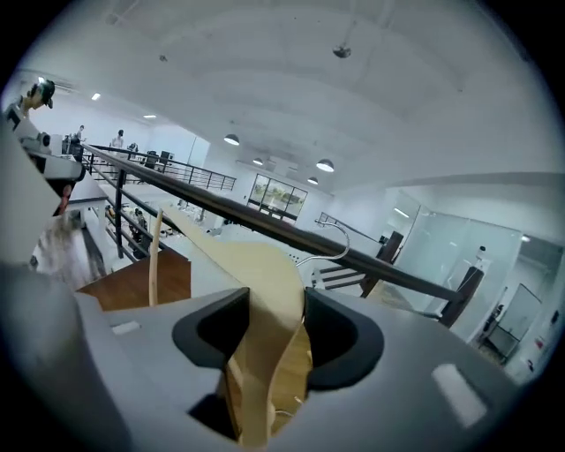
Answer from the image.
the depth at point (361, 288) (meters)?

2.02

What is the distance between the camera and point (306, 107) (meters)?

2.85

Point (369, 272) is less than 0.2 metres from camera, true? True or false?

false

